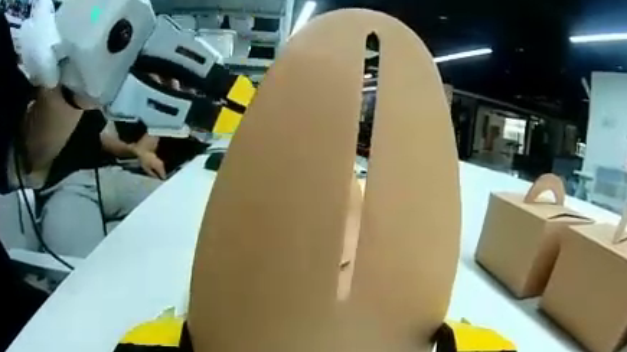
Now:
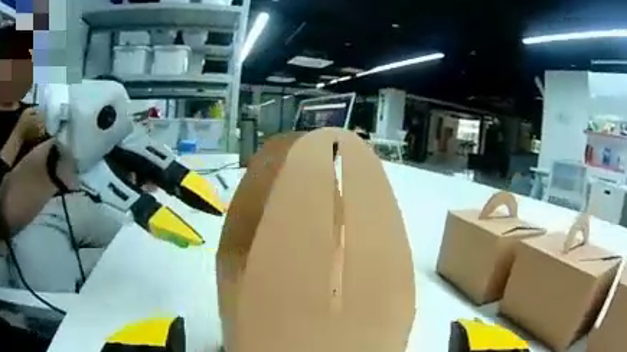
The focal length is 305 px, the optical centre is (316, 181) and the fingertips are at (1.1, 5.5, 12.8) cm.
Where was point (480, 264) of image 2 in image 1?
[522, 254]
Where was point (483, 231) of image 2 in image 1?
[528, 214]
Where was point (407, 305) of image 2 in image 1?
[445, 282]
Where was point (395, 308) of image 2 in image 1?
[430, 285]
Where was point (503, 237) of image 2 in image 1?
[550, 221]
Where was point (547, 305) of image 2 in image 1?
[591, 303]
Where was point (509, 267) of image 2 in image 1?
[554, 258]
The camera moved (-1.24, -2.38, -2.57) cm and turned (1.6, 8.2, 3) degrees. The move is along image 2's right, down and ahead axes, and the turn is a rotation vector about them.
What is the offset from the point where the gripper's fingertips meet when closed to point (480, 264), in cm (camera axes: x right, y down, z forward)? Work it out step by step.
Match in image 1: (522, 254)
Lens distortion: too large to triangulate
Estimated depth ~ 28.3 cm
Right of the camera ~ 17.5 cm
Down from the camera ~ 8.9 cm
From the fingertips = (right, down, depth) - fingertips = (17.5, 8.9, 28.3) - (1.1, 5.5, 12.8) = (16.4, 3.4, 15.5) cm
Between the fingers? no
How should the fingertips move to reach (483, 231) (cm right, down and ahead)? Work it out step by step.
Match in image 1: (528, 214)
Lens distortion: too large to triangulate
Estimated depth ~ 28.5 cm
Right of the camera ~ 17.6 cm
Down from the camera ~ 5.3 cm
From the fingertips = (right, down, depth) - fingertips = (17.6, 5.3, 28.5) - (1.1, 5.5, 12.8) = (16.5, -0.2, 15.7) cm
Between the fingers? no
